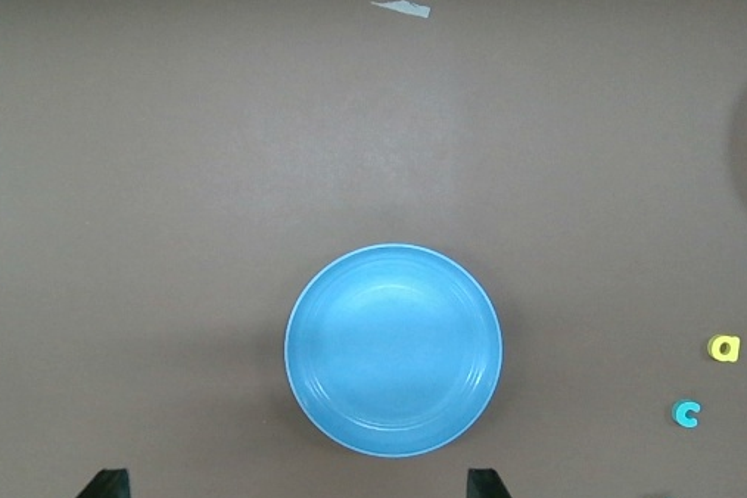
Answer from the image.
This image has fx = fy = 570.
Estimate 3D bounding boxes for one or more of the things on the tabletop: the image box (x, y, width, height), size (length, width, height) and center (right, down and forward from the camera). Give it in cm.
1. blue plate: [284, 245, 218, 212], [19.4, 19.3, 2.0], [1.8, 9.5, 53.7] cm

